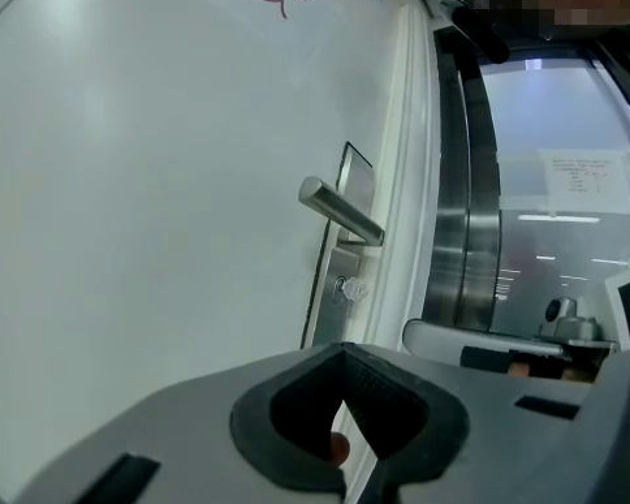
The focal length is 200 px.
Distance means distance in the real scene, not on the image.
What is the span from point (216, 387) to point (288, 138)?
0.219m

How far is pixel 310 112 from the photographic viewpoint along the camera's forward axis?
0.690ft

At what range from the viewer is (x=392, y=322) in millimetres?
299

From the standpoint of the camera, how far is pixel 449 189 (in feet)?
1.668

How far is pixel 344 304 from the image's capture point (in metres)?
0.264

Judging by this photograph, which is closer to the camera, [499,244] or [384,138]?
[384,138]

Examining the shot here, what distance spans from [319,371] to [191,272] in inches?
4.96

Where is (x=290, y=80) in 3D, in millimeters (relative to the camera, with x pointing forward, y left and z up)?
(185, 32, 198)

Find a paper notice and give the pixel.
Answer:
[581,176]

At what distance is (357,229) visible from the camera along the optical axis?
0.623ft

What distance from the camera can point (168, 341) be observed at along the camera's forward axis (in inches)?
5.30

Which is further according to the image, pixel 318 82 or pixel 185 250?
pixel 318 82

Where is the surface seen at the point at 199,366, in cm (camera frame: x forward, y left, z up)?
(15.1, 10.5, -10.2)

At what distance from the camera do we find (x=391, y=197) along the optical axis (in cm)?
29.4

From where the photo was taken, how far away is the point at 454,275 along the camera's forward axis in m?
0.480

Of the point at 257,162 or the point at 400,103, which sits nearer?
the point at 257,162

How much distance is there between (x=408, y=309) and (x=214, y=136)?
1.189 ft
